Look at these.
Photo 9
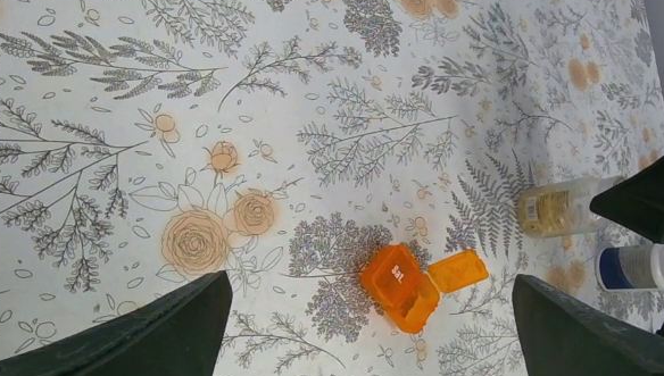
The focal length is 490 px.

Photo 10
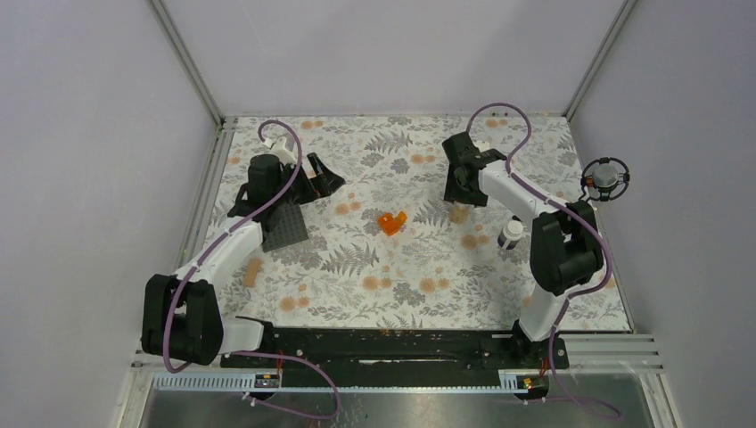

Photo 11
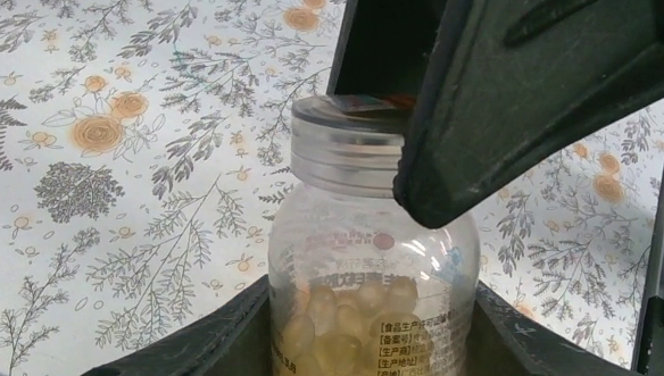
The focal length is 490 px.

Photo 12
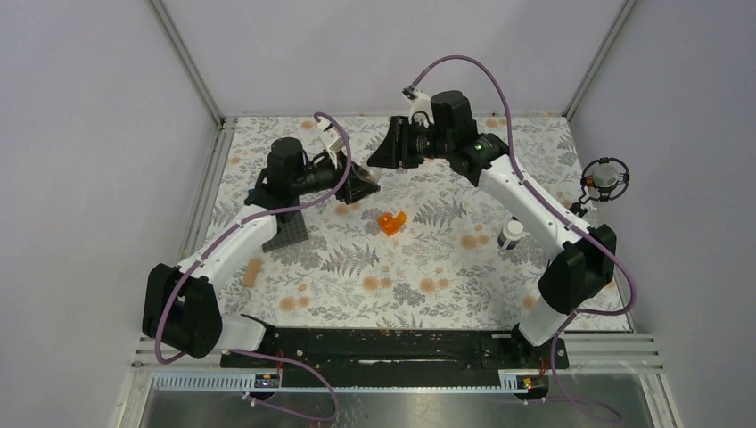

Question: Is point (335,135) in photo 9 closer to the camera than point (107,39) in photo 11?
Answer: Yep

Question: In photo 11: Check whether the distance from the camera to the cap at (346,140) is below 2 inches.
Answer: Nope

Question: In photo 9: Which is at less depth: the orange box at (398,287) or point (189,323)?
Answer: point (189,323)

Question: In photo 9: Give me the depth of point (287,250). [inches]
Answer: 12.7

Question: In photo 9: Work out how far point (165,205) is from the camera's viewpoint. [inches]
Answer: 11.3

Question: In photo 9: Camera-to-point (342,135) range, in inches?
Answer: 14.4

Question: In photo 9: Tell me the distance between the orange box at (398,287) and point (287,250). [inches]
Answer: 3.2

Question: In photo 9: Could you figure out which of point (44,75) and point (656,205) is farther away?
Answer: point (656,205)

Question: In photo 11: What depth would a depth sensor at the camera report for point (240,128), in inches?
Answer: 18.9

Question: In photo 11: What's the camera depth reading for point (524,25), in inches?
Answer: 3.1

